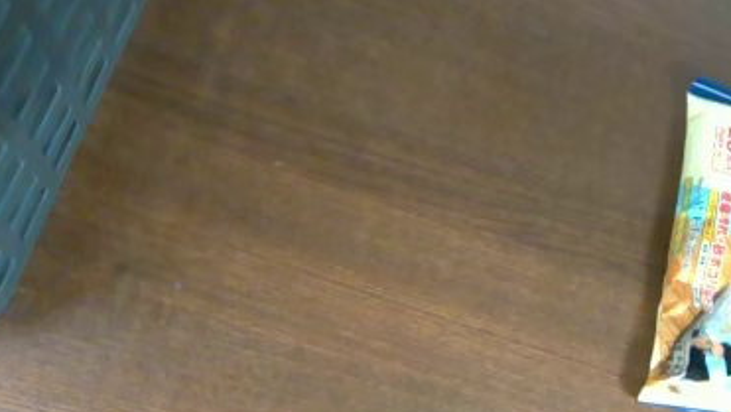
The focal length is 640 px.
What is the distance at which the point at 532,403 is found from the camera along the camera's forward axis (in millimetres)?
369

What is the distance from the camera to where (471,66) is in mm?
425

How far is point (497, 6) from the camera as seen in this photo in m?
0.440

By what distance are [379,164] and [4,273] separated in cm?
20.5

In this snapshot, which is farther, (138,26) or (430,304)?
(138,26)

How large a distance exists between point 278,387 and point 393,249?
103mm

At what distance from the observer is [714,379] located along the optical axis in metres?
0.356

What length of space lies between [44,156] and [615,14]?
1.223 feet

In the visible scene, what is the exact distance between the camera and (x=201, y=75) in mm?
399

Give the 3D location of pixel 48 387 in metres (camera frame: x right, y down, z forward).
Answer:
(-0.165, 0.095, 0.341)

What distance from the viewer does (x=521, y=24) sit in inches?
17.31

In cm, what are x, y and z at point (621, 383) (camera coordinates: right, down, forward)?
(15.9, 11.0, 37.9)

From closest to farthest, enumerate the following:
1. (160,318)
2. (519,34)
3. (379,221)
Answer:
(160,318)
(379,221)
(519,34)

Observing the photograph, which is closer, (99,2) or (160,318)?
(99,2)

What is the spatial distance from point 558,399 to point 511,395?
3.0cm

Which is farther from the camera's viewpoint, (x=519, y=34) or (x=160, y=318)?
(x=519, y=34)

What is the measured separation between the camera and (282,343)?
0.361 m

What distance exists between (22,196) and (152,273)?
90 millimetres

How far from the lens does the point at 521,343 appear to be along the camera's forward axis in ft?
1.239

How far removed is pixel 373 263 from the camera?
14.98 inches

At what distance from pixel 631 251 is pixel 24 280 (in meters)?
0.359

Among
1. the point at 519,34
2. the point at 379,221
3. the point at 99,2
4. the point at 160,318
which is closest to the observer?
the point at 99,2

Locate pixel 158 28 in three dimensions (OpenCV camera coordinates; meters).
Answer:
(-0.123, -0.105, 0.404)
